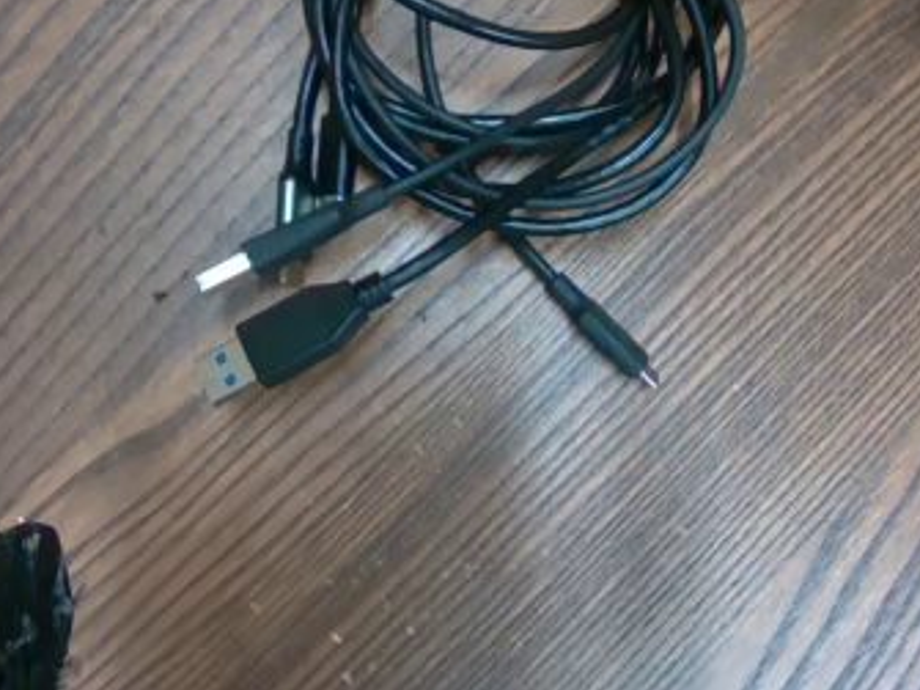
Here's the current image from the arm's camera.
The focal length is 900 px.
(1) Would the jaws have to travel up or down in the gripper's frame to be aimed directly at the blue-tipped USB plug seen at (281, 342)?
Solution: It's down in the gripper's frame.
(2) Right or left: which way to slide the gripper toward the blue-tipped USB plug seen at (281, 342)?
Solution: My answer: left.
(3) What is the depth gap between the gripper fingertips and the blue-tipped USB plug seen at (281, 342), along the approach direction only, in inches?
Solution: Around 4.1 inches forward.
